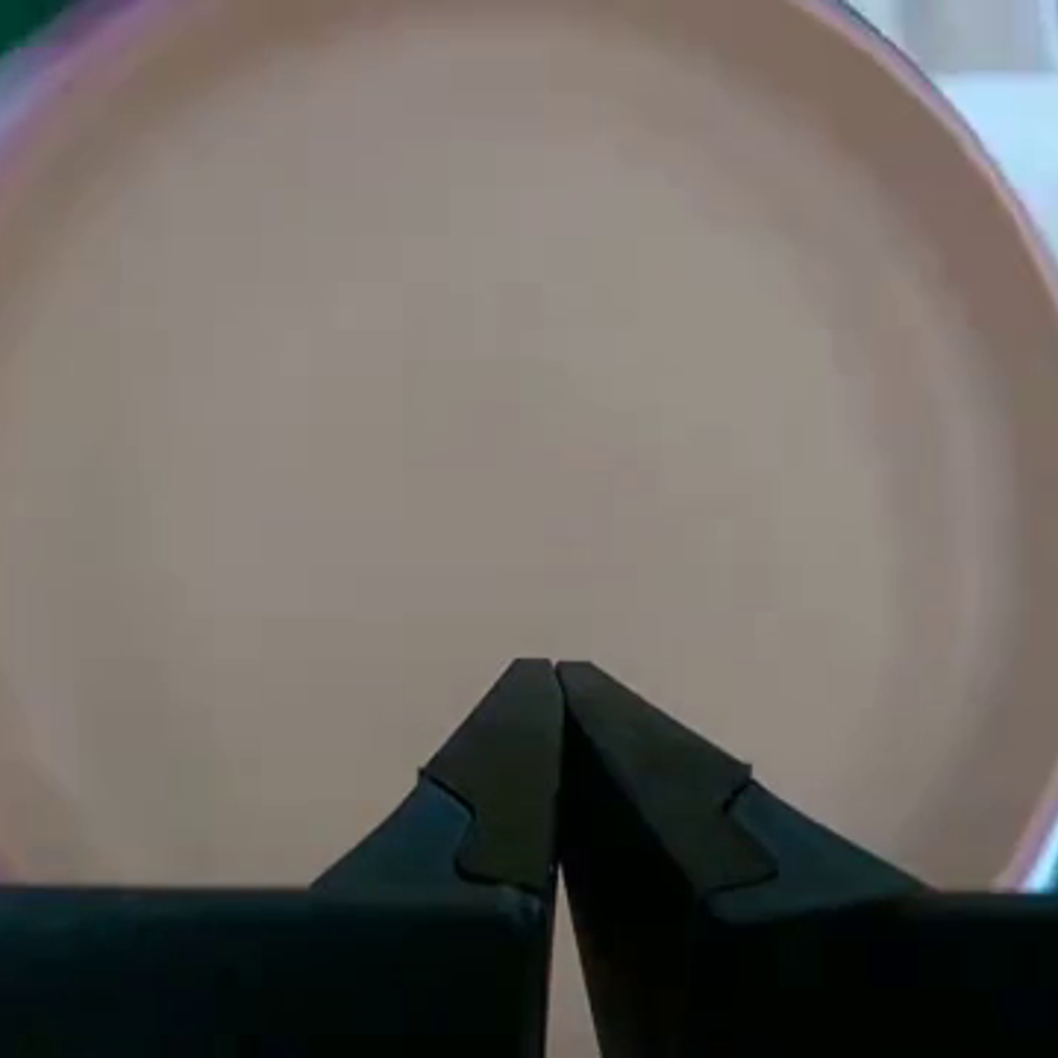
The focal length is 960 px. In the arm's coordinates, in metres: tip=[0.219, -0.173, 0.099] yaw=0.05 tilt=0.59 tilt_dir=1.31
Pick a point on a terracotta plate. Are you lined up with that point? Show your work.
Terracotta plate: pixel (509, 354)
Spot straight below the gripper: (462, 715)
Offset right in the picture: about 0.007 m
Offset up in the picture: about 0.061 m
Picture right, in the arm's axes = (cos(yaw), sin(yaw)) = (cos(0.05), sin(0.05)) = (0.999, 0.050)
Picture up, in the arm's axes = (-sin(yaw), cos(yaw)) = (-0.050, 0.999)
Move = offset right * picture right + offset up * picture up = 0.007 * (0.999, 0.050) + 0.061 * (-0.050, 0.999) = (0.004, 0.061) m
Goal = tip + move = (0.219, -0.173) + (0.004, 0.061) = (0.223, -0.112) m
Distance to move = sqrt(0.004^2 + 0.061^2) = 0.061 m
Lined up (within 0.02 m)? 0.061 >= 0.02, so no
